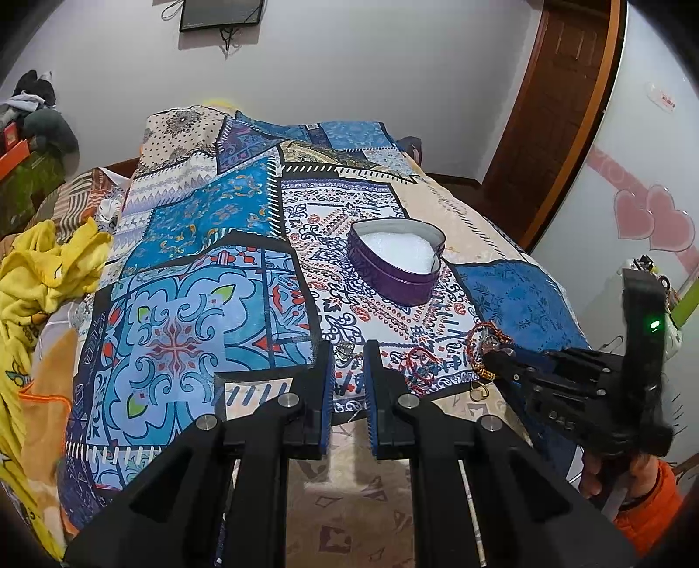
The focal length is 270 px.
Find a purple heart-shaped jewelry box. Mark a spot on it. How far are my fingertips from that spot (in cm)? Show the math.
Where the fingertips would meet: at (349, 351), depth: about 13.1 cm
Purple heart-shaped jewelry box: at (401, 286), depth: about 22.7 cm
Ahead = object depth - fingertip depth = 22.7 - 13.1 = 9.6 cm
Right of the fingertips: about 4.5 cm
Down from the fingertips: about -3.0 cm
Total distance = sqrt(ahead^2 + right^2 + down^2) = sqrt(9.6^2 + 4.5^2 + (-3.0)^2) = 11.0 cm
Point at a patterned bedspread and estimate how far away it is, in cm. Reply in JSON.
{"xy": [226, 277], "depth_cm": 18.3}
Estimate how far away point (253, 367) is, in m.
0.154
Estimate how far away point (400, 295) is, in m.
0.233
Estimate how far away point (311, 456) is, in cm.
6.6
